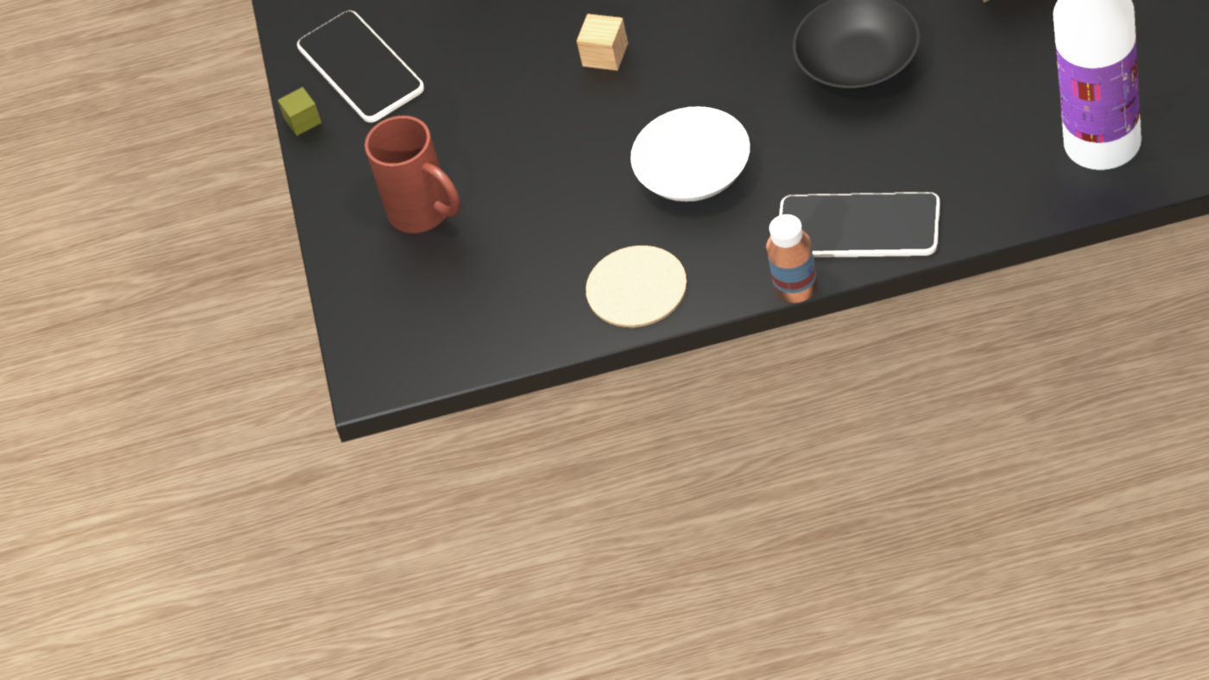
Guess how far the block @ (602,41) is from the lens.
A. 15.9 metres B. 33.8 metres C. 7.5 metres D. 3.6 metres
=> D. 3.6 metres
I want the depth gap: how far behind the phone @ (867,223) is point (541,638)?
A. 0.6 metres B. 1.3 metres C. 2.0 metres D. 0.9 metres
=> A. 0.6 metres
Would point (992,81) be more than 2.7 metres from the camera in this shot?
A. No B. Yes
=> B. Yes
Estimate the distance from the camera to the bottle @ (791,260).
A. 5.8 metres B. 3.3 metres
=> B. 3.3 metres
